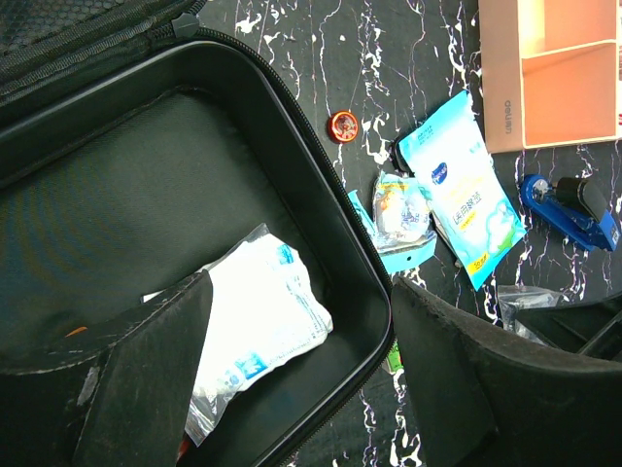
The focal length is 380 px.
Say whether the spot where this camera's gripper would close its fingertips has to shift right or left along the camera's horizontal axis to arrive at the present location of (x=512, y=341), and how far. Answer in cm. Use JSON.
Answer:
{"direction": "right", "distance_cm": 4.8}

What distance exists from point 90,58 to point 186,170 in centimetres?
10.8

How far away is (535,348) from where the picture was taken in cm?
7.9

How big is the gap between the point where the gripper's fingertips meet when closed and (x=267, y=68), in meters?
0.121

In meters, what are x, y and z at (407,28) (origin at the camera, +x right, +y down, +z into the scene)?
(0.094, -0.187, 0.341)

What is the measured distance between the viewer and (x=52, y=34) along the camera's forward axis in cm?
15.2

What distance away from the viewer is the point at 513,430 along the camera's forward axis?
62 millimetres

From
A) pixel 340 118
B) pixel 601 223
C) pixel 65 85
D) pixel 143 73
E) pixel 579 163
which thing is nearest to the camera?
pixel 65 85

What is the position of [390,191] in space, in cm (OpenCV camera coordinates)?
(7.4, -3.9, 32.8)

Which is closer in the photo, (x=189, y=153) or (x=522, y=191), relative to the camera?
(x=189, y=153)

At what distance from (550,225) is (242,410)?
404mm

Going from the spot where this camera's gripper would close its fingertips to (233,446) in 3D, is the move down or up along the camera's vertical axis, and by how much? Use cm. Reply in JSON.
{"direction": "down", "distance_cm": 11.5}

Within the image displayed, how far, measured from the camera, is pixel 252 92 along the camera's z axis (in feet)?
0.730

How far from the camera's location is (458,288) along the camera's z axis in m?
0.391

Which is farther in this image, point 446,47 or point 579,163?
point 579,163

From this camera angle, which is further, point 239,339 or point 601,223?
point 601,223

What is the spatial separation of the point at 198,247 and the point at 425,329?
19.7 centimetres

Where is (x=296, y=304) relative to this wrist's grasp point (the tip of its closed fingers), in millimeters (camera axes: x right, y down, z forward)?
(-3, 28, 116)

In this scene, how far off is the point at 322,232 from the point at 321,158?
0.066 metres

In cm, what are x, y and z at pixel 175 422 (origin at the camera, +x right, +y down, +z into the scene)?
(-3.8, 5.5, 11.1)

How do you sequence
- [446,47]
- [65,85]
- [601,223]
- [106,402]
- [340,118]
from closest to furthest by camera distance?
[106,402] → [65,85] → [340,118] → [446,47] → [601,223]

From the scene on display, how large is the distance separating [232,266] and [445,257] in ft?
0.753

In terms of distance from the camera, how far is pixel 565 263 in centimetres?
46.5

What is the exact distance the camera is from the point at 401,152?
336 millimetres

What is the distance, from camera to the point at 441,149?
1.149ft

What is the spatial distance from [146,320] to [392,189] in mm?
266

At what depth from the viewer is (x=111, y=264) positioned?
0.247m
